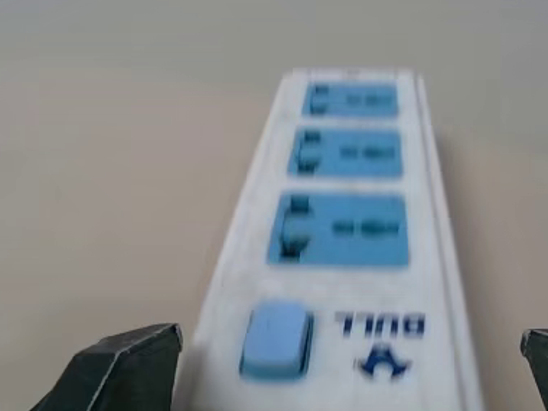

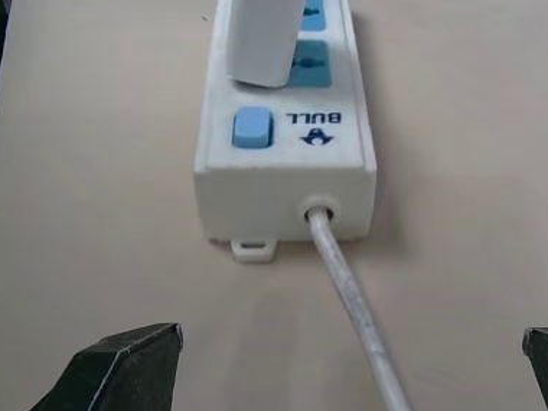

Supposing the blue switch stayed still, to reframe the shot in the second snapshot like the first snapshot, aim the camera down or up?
Up.
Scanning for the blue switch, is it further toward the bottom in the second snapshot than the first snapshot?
No.
